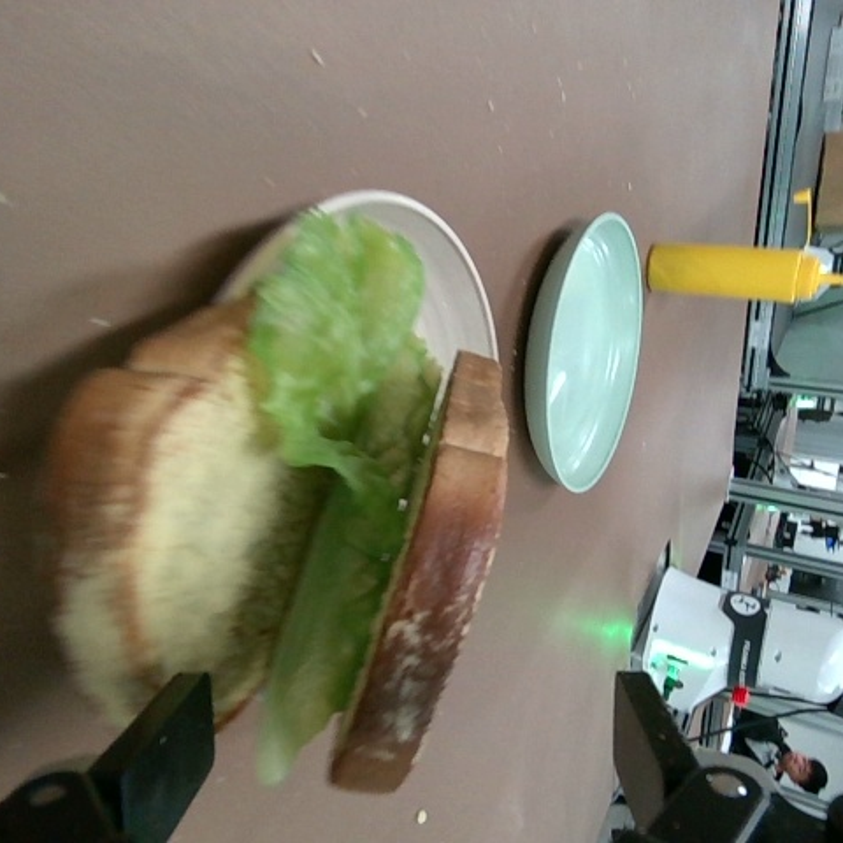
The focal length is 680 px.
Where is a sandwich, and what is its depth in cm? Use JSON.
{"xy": [274, 490], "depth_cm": 18.1}
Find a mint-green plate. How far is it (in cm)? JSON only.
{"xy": [583, 338], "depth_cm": 52.2}
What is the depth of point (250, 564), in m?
0.18
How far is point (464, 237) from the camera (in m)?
0.35
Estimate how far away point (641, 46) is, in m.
0.56
